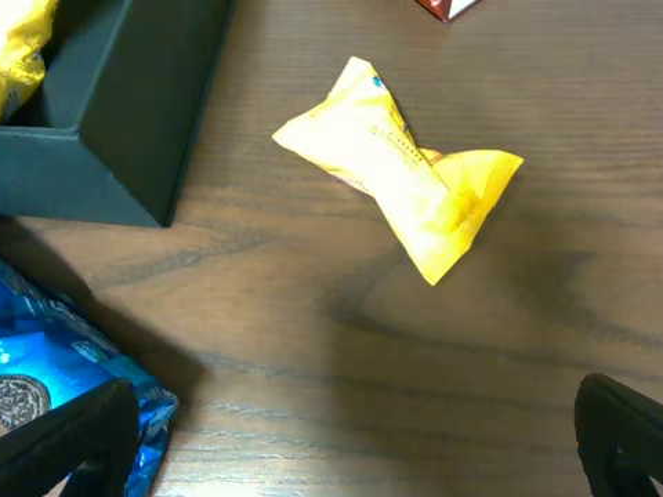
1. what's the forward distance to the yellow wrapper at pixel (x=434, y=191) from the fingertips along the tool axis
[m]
0.107m
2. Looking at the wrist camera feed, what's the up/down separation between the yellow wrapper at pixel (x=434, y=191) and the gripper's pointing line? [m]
up: 0.015m
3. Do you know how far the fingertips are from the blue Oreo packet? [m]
0.145m
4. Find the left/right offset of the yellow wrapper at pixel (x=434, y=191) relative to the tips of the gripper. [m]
right: 0.034m
